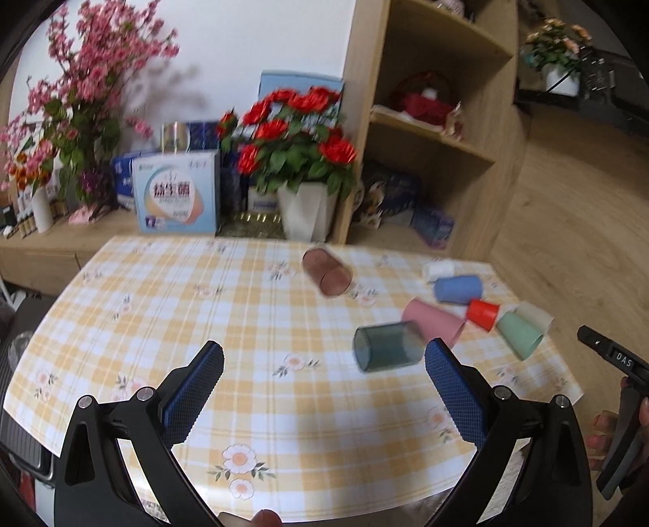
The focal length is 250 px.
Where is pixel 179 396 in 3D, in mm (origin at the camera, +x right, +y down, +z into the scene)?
(-50, 44, 67)

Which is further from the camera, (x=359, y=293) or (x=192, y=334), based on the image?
(x=359, y=293)

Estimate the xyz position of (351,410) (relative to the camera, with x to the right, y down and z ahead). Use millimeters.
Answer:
(38, 186, 290)

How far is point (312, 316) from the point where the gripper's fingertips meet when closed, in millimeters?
307

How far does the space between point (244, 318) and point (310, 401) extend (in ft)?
0.594

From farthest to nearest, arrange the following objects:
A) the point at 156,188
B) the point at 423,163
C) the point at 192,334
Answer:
the point at 423,163 > the point at 156,188 > the point at 192,334

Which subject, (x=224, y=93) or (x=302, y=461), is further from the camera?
(x=224, y=93)

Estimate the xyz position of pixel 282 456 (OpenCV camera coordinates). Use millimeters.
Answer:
(-46, 214, 225)

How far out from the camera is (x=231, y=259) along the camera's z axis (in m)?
0.544

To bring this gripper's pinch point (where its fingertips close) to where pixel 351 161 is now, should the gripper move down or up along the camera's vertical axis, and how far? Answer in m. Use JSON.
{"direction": "up", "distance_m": 0.263}

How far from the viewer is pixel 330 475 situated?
0.691 feet

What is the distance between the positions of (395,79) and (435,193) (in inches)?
18.72

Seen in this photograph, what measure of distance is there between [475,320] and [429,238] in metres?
0.441

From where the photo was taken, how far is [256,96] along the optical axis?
28.17 inches

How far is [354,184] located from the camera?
55.4 centimetres

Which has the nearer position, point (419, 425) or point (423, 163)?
point (419, 425)

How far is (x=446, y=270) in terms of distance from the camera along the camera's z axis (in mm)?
548

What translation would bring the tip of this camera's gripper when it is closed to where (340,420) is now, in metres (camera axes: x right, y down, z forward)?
(0.023, 0.158, 0.145)

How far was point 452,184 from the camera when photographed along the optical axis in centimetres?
77.9

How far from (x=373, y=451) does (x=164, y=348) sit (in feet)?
1.079

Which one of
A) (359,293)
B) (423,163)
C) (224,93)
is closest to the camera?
(359,293)

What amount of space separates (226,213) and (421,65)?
91.7 cm

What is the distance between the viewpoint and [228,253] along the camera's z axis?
1.852ft

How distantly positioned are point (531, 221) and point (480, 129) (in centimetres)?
33.2

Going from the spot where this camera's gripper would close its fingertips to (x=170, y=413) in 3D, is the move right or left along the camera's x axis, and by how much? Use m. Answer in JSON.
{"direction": "left", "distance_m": 0.049}

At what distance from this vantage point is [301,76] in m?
0.630

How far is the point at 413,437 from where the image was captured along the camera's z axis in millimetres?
259
